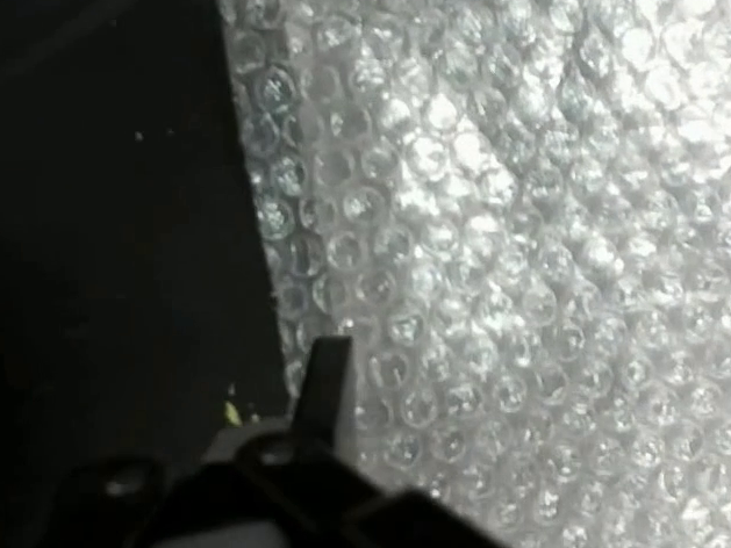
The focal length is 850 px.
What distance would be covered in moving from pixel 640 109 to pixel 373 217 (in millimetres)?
75

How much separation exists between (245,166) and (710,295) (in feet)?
0.42

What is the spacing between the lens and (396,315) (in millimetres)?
222

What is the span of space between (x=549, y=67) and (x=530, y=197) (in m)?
0.03

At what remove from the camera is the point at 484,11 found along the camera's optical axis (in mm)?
217

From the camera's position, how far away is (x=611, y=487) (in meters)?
0.23

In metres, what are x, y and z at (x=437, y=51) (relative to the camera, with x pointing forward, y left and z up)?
(0.218, -0.019, 0.057)

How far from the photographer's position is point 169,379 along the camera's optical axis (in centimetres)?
22.9

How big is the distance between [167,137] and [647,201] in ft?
0.41

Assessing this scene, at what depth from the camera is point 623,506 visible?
8.97 inches

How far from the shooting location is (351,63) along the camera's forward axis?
0.715ft

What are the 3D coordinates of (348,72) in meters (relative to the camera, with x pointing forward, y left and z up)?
(0.218, 0.004, 0.051)

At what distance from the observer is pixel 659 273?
22.2 centimetres

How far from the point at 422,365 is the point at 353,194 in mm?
48

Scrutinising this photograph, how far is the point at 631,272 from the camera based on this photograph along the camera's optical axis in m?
0.22

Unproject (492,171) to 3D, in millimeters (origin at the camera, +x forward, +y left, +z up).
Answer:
(219, -33, 27)

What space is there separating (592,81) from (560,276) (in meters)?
0.05

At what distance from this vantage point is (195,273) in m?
0.23
